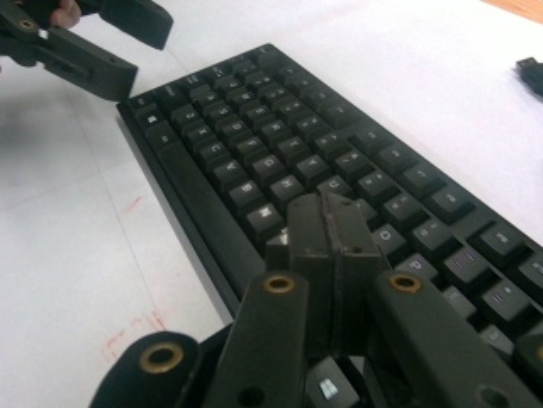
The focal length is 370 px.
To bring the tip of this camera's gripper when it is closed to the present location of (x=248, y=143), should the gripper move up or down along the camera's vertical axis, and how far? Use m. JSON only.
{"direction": "up", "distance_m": 0.043}

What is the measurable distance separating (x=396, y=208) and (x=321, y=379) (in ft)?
0.283

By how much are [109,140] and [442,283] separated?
22.2cm

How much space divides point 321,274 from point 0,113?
1.008 feet

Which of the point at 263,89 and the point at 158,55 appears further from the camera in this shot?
the point at 158,55

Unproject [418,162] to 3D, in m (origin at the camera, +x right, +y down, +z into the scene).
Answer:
(0.078, -0.022, 0.193)

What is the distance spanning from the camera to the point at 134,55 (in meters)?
0.326

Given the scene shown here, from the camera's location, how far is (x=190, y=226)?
0.607ft

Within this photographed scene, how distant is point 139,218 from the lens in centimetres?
20.8

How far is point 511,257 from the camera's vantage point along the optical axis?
153 millimetres

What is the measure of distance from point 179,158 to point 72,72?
66 mm

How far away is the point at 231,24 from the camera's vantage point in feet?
1.149

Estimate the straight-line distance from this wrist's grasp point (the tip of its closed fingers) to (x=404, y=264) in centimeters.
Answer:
6.3

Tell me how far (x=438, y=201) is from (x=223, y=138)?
0.125 m

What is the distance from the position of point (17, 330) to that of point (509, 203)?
0.253m

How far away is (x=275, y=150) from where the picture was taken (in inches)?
8.25

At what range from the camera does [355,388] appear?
0.128m

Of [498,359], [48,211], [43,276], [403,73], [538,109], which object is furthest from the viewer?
[403,73]

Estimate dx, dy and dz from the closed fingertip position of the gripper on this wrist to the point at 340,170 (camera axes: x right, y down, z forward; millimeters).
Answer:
(23, -26, 83)

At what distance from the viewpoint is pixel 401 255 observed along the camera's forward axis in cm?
16.1

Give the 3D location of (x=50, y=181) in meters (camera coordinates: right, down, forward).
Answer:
(-0.137, -0.014, 0.233)

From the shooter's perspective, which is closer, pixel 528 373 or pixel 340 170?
pixel 528 373

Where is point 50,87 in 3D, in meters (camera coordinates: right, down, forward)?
(-0.178, -0.094, 0.301)

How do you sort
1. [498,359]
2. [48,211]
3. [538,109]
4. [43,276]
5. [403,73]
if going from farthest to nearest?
[403,73] > [538,109] > [48,211] > [43,276] > [498,359]

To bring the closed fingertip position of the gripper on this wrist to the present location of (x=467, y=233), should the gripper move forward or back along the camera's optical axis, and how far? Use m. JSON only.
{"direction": "forward", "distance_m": 0.052}

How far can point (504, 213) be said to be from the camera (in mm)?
192
